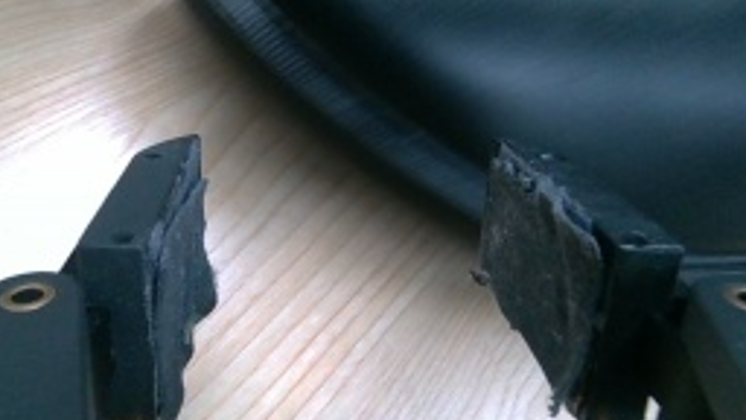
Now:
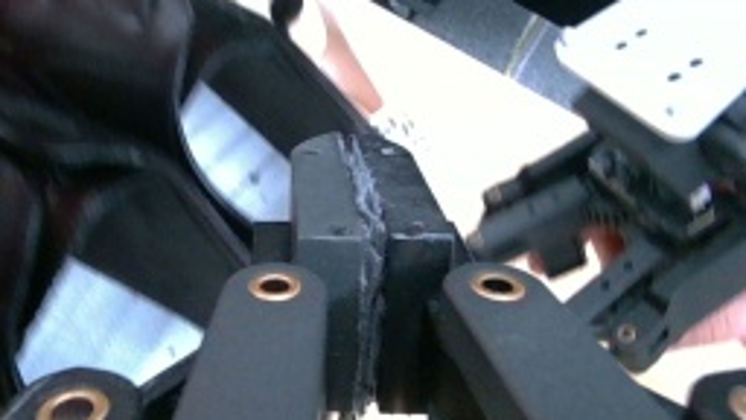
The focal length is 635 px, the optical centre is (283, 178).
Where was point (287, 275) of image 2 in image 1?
on the gripper
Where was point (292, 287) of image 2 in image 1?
on the gripper
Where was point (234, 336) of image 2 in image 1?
on the gripper
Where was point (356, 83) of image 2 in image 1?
out of view
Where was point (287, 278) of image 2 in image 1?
on the gripper
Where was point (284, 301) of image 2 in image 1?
on the gripper
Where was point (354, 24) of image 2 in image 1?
out of view
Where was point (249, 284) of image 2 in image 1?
on the gripper
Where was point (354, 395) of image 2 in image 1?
on the gripper
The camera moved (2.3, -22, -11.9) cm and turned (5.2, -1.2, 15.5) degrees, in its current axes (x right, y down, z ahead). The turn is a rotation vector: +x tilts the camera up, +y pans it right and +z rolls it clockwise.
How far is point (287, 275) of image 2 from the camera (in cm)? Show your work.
In image 1: it moves with the camera, so can't triangulate
Depth by eye ≈ 7.6 cm
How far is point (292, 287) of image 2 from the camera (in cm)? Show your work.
In image 1: it moves with the camera, so can't triangulate
Depth by eye ≈ 7.4 cm
